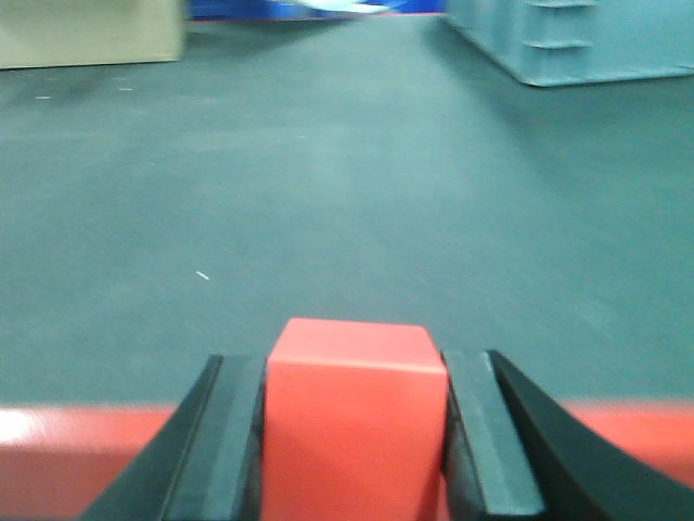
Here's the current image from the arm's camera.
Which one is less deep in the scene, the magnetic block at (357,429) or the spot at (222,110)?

magnetic block at (357,429)

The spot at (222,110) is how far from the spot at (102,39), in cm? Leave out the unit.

38.6

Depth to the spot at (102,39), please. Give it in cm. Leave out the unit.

107.8

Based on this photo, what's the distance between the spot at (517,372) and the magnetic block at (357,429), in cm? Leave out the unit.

3.0

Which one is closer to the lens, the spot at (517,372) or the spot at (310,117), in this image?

spot at (517,372)

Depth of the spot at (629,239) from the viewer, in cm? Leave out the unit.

54.3

